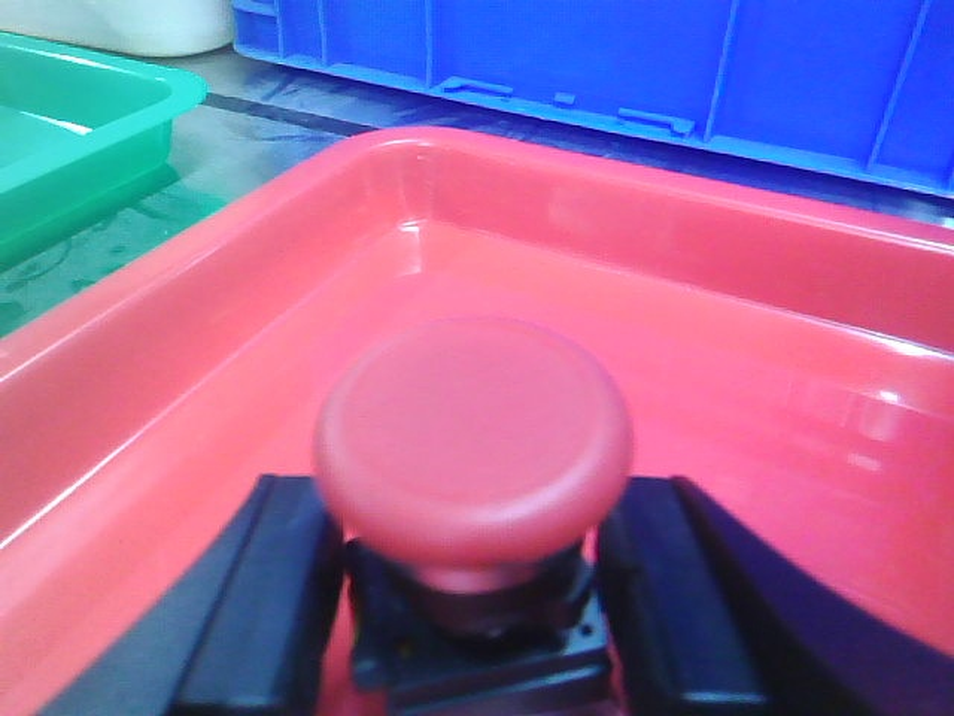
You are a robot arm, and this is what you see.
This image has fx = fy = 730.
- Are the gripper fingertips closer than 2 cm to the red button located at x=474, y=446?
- no
